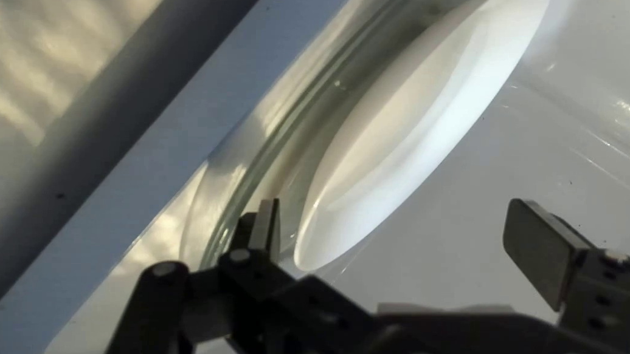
Question: camera to the spot at pixel (439, 240) distance pls
Answer in inches. Leave out the unit.
Answer: 14.6

Question: i need the depth for the spot at pixel (452, 183)
Answer in inches. Leave out the unit.
Answer: 14.8

Question: Give me the direct distance from the spot at pixel (95, 345) to the spot at pixel (452, 183). Answer in inches. Leave out the unit.
Answer: 12.0

Question: From the camera's point of view, is the spot at pixel (95, 345) or the spot at pixel (548, 19) farther away?
Answer: spot at pixel (548, 19)

